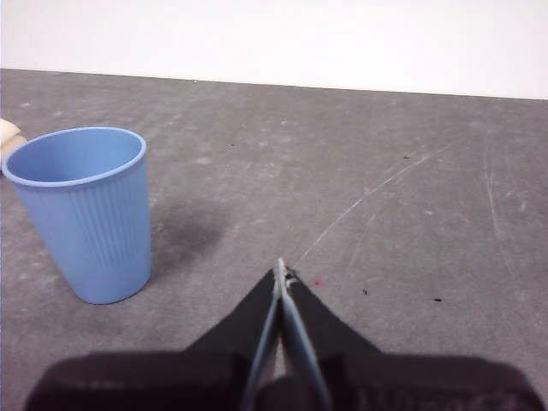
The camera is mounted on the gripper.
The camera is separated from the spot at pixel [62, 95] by 25.9 inches.
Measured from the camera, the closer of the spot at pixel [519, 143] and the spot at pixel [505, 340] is the spot at pixel [505, 340].
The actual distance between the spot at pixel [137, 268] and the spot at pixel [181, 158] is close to 8.8 inches.
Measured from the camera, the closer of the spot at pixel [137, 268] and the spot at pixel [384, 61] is the spot at pixel [137, 268].
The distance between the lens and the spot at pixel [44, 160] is 10.2 inches.
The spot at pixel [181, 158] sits 18.6 inches from the camera.
